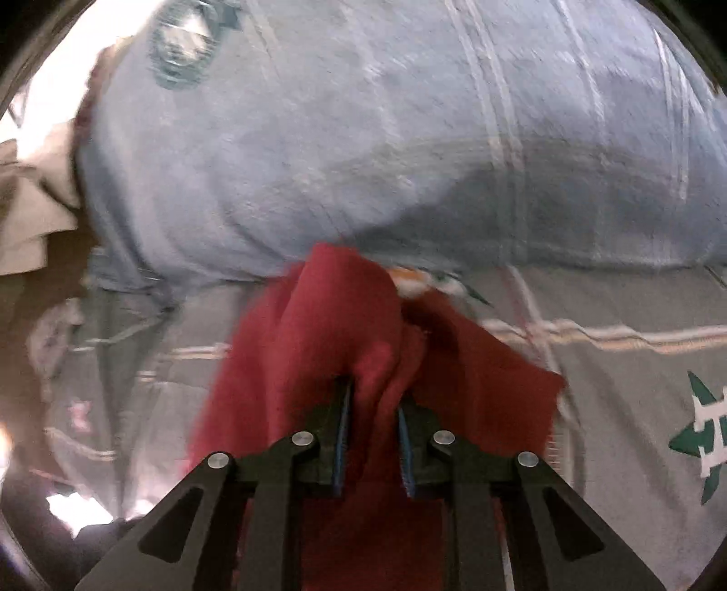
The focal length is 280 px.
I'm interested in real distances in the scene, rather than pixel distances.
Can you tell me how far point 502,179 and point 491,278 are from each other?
83 millimetres

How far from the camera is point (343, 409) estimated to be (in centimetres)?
9.1

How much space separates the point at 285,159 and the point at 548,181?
0.213 metres

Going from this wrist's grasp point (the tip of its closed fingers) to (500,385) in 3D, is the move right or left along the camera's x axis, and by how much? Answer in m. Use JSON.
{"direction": "right", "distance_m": 0.071}

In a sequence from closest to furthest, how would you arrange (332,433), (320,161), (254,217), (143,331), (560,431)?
(332,433) → (560,431) → (320,161) → (254,217) → (143,331)

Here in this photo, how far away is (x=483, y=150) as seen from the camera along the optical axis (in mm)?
162

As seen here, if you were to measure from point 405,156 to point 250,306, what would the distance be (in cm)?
23.0

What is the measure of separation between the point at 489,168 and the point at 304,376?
18.1cm

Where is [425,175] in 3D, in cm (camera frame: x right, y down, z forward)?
(4.3, -10.0, 19.0)

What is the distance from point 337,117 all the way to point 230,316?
24.4cm

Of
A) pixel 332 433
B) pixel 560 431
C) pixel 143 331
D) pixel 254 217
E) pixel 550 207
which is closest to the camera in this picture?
pixel 332 433

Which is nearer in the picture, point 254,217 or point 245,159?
point 245,159

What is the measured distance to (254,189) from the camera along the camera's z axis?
9.41 inches

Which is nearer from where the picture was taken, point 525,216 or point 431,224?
point 525,216

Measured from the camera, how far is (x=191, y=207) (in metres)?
0.275

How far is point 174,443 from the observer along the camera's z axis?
240 mm

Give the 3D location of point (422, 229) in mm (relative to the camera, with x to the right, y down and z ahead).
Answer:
(46, -67, 226)

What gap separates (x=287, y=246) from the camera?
0.929 ft

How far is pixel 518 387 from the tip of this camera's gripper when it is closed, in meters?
0.083

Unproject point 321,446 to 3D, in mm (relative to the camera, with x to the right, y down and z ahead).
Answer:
(-14, 40, 74)

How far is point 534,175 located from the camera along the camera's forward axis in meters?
0.158

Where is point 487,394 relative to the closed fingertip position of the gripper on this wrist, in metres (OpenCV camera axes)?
(0.062, 0.009, 0.005)

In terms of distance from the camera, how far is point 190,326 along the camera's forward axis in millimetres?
334

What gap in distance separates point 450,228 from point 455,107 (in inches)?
3.93

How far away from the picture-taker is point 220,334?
0.961 feet

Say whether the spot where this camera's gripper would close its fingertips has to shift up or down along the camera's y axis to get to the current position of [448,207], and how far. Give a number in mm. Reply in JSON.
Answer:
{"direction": "up", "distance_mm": 116}

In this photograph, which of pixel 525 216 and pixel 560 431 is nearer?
pixel 560 431
